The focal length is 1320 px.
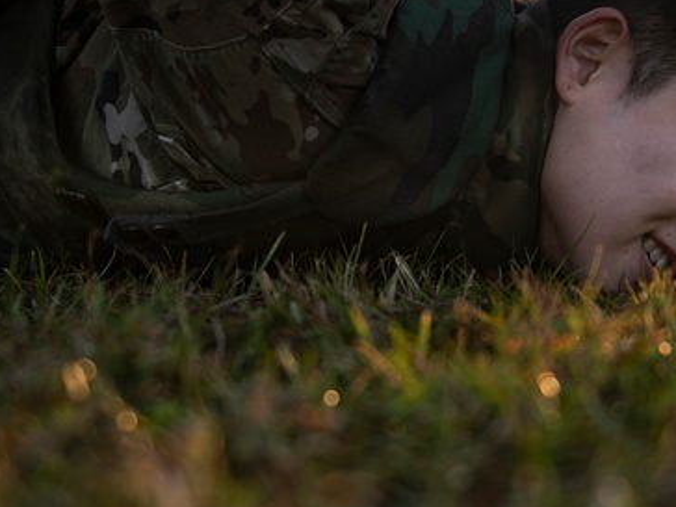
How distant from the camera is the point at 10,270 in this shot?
235 centimetres

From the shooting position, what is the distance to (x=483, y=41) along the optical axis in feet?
7.78

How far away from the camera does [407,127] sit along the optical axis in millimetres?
2242

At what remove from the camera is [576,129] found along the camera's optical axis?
7.92 ft

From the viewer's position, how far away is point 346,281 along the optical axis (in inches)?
86.1

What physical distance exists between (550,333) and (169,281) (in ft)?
2.46

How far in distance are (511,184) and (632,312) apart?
482mm

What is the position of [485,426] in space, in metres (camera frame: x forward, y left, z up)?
(1.40, -0.15, -0.18)

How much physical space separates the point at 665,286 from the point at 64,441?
1221 millimetres

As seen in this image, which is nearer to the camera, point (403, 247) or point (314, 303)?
point (314, 303)

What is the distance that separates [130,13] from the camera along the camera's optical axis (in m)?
2.29

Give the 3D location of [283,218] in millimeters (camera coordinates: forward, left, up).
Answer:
(2313, 96, 63)

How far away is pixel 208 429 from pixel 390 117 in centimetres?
105

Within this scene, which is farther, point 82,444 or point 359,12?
point 359,12

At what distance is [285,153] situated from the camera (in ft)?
7.38

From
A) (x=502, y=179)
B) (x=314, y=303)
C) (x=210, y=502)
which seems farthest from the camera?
(x=502, y=179)

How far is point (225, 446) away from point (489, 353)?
54 cm

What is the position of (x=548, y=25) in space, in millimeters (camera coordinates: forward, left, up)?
(2535, -413, 446)

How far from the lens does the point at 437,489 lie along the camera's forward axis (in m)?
1.22

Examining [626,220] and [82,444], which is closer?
[82,444]

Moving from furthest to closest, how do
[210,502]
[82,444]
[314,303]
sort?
[314,303]
[82,444]
[210,502]

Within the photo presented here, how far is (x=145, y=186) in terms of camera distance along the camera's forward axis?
7.83 ft

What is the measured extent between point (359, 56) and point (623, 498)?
120cm
